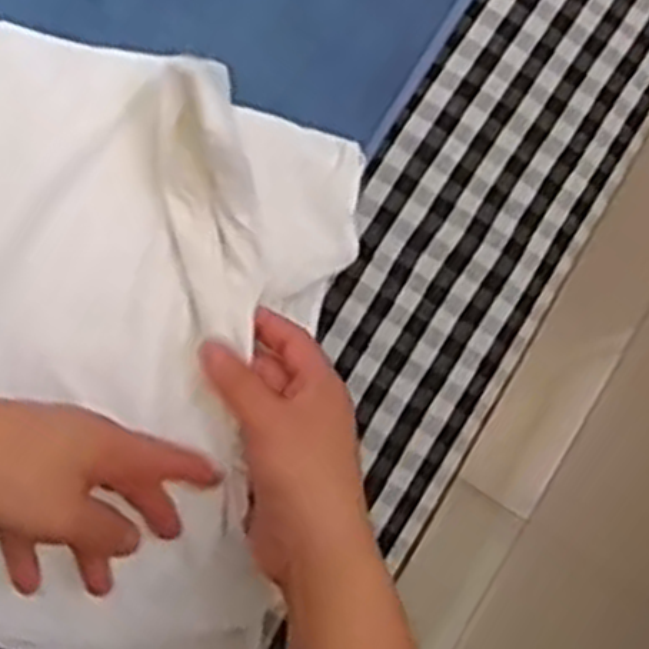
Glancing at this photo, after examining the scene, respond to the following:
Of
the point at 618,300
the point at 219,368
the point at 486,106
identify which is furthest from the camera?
the point at 618,300

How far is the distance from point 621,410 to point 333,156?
0.910m

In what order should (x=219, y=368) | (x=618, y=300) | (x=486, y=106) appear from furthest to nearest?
(x=618, y=300)
(x=486, y=106)
(x=219, y=368)

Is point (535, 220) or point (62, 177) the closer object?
point (62, 177)

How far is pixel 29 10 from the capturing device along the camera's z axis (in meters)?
0.615

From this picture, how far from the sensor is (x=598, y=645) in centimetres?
141.7

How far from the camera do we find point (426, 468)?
25.20 inches

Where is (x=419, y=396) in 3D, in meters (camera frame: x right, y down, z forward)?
(0.052, 0.040, 0.643)

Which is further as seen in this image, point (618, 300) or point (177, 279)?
point (618, 300)

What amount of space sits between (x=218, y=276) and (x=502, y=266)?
0.171 metres

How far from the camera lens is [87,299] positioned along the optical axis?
0.580 meters

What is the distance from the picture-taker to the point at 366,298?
0.632 metres

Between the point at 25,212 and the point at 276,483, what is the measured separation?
0.195 meters

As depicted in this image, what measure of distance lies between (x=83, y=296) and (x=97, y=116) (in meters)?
0.096

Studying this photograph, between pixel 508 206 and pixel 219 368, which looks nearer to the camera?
pixel 219 368

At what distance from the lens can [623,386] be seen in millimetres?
1414

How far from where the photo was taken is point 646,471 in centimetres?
140.7

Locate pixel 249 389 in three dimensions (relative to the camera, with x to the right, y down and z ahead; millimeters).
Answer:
(-35, 30, 538)

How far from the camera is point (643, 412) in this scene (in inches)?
55.63

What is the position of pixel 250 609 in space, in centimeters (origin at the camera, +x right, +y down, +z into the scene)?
(-3.8, 14.5, 59.0)

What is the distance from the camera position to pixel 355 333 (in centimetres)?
63.0

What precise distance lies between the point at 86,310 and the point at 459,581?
0.959 metres

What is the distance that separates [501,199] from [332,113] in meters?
0.110
